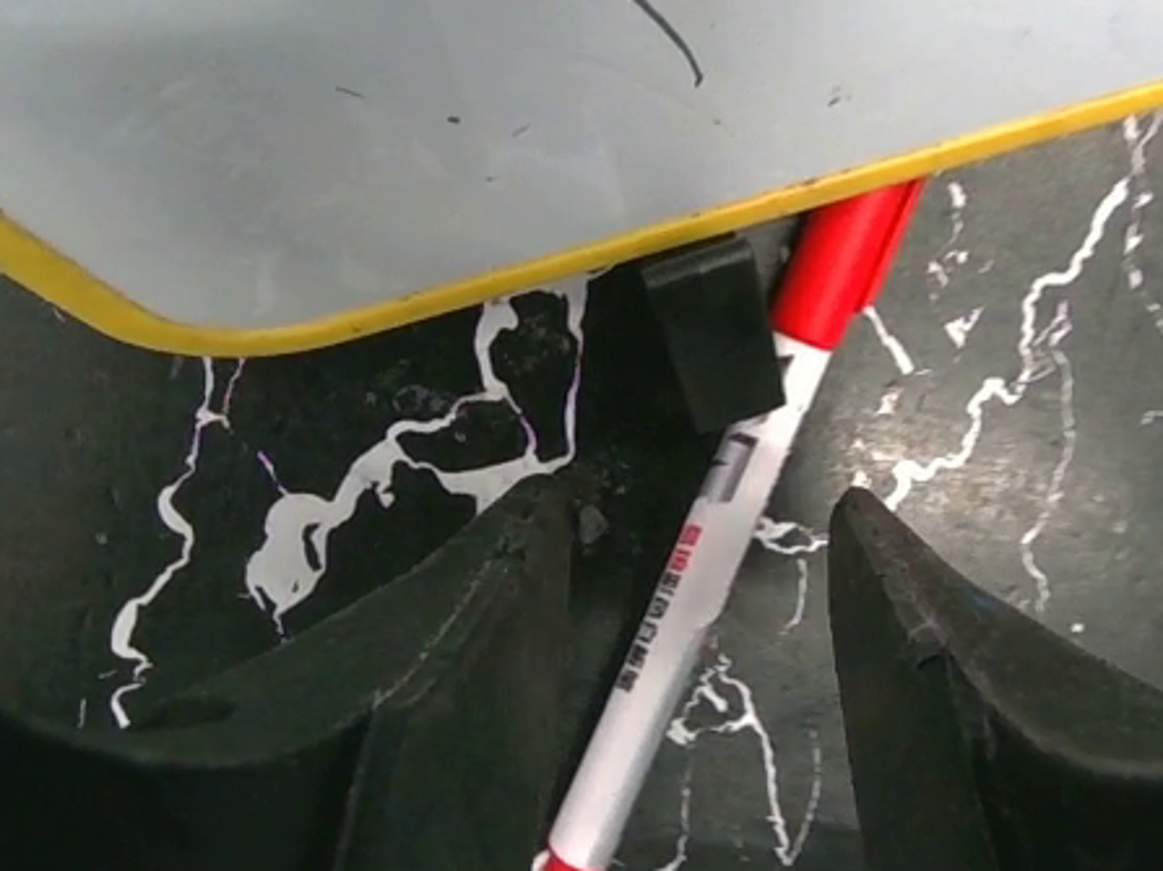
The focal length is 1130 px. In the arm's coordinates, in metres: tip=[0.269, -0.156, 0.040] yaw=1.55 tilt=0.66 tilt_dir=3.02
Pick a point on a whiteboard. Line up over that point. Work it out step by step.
Whiteboard: pixel (360, 19)
Where the gripper would land: (683, 454)
Error right in the image: about -0.030 m
Error up in the image: about 0.058 m
Image right, in the arm's axes = (cos(yaw), sin(yaw)) = (cos(1.55), sin(1.55)) = (0.021, 1.000)
Image up, in the arm's axes = (-sin(yaw), cos(yaw)) = (-1.000, 0.021)
Move = error right * image right + error up * image up = -0.030 * (0.021, 1.000) + 0.058 * (-1.000, 0.021) = (-0.059, -0.029) m
Goal = tip + move = (0.269, -0.156) + (-0.059, -0.029) = (0.210, -0.185) m
Length of the move = sqrt((-0.059)^2 + (-0.029)^2) = 0.066 m
Lined up before the move (within 0.02 m)? 0.066 >= 0.02, so no
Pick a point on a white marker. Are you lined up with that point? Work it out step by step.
White marker: pixel (849, 235)
Where the gripper would land: (683, 454)
Error right in the image: about 0.022 m
Error up in the image: about 0.034 m
Image right, in the arm's axes = (cos(yaw), sin(yaw)) = (cos(1.55), sin(1.55)) = (0.021, 1.000)
Image up, in the arm's axes = (-sin(yaw), cos(yaw)) = (-1.000, 0.021)
Move = error right * image right + error up * image up = 0.022 * (0.021, 1.000) + 0.034 * (-1.000, 0.021) = (-0.034, 0.023) m
Goal = tip + move = (0.269, -0.156) + (-0.034, 0.023) = (0.235, -0.133) m
Length of the move = sqrt((-0.034)^2 + 0.023^2) = 0.041 m
Lined up (within 0.02 m)? 0.041 >= 0.02, so no
